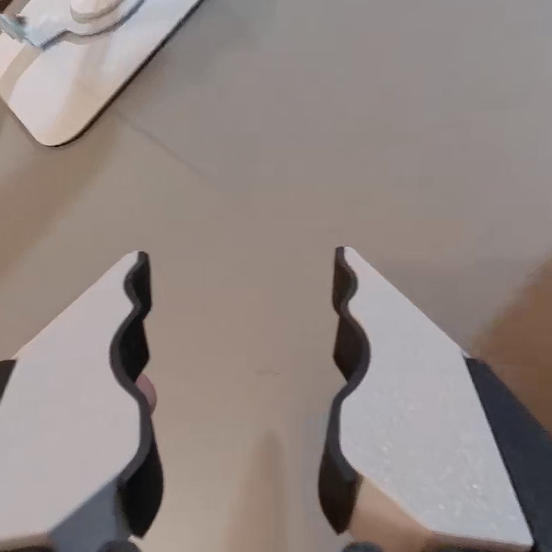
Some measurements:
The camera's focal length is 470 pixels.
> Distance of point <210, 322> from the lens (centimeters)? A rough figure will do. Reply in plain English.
Along the camera's viewing axis, point <210, 322> is 22 cm out.
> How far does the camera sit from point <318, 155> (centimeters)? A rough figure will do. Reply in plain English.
The range from the camera to point <318, 155> is 24 cm.
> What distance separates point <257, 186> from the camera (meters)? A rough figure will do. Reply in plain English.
The camera is separated from point <257, 186> by 0.24 m.
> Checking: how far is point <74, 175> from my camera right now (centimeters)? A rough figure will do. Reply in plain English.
Relative to the camera, point <74, 175> sits at a depth of 30 cm.
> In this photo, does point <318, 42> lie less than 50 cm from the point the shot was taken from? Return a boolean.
true
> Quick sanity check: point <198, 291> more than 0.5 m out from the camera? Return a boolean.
false
